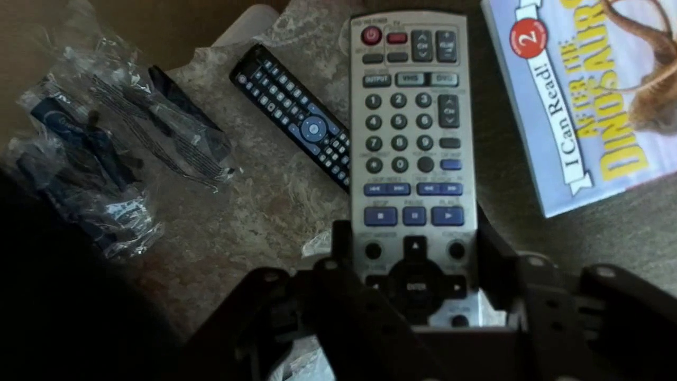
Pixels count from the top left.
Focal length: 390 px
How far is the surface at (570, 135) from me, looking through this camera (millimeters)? 267
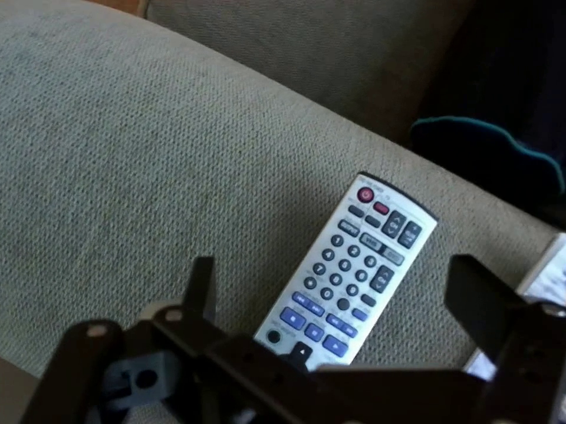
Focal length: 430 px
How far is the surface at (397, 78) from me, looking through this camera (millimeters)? 510
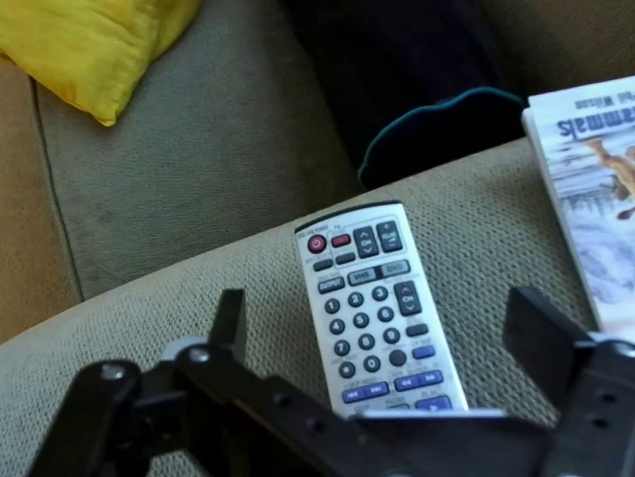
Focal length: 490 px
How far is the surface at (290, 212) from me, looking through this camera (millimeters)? 514
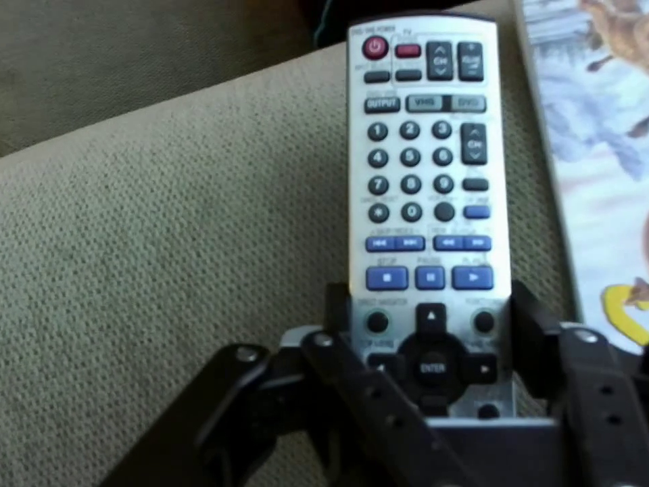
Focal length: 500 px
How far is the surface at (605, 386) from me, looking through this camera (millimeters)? 96
